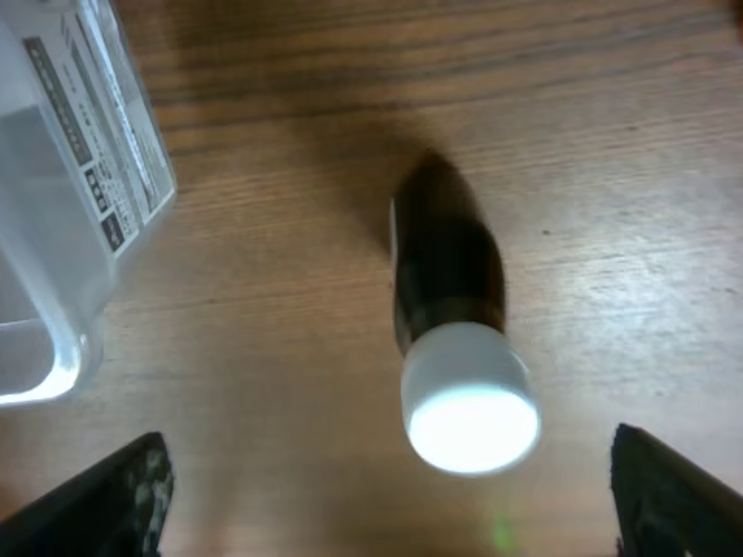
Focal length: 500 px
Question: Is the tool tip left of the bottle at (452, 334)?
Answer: yes

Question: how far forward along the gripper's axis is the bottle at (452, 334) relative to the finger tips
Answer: about 3.0 centimetres

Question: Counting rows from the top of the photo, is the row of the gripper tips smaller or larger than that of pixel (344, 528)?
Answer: smaller

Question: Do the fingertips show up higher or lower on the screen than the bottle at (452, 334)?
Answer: lower

